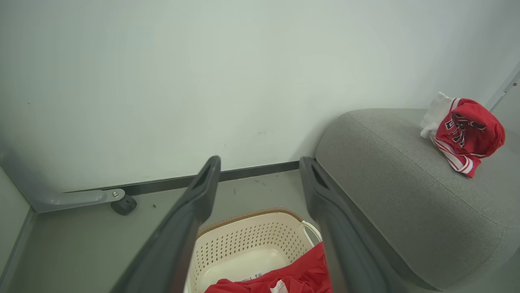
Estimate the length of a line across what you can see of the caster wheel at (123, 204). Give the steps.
Physical span ≈ 6.5 cm
Edges: (115, 211), (132, 198)
Apparent span = sqrt((132 - 115)^2 + (211 - 198)^2) = 21 px
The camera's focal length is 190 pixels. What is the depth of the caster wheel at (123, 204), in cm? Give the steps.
Distance from the camera = focal length * physical span / apparent span = 190 * 6.5 / 21 = 58.8 cm
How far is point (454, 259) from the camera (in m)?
0.43
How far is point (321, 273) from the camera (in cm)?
41.7
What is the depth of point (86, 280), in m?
0.43
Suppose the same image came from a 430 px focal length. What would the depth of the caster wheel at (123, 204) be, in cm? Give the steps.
Distance from the camera = focal length * physical span / apparent span = 430 * 6.5 / 21 = 133.1 cm
